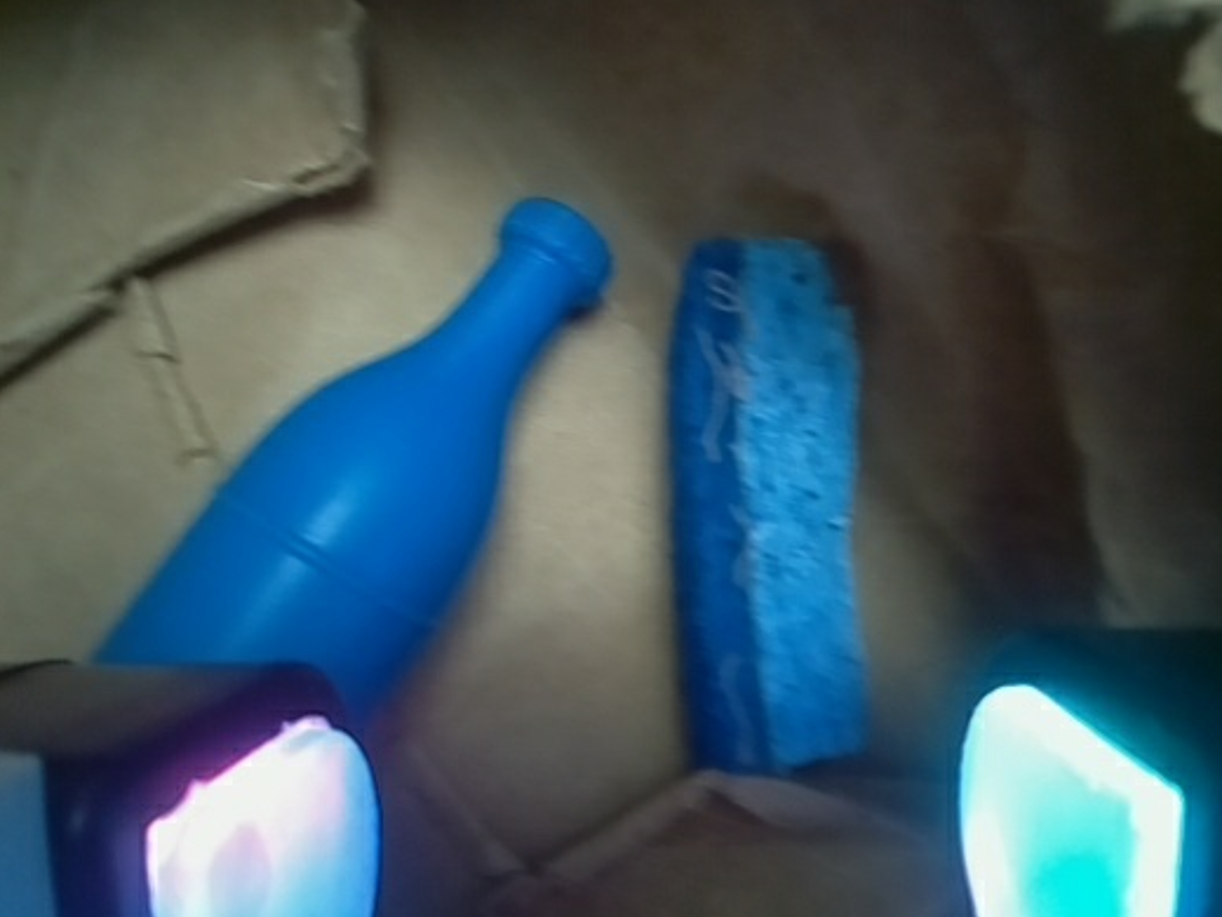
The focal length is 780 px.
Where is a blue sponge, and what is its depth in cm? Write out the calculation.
Location: (767, 351)
Edges: (761, 239), (773, 773)
Span in the image = √((773 − 761)² + (773 − 239)²) = 534 px
Physical span ≈ 7.1 cm
Distance from the camera = focal length × physical span ÷ span in the image = 780 × 7.1 ÷ 534 = 10.4 cm
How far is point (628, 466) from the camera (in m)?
0.123
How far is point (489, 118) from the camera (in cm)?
12.4
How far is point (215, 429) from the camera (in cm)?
11.4
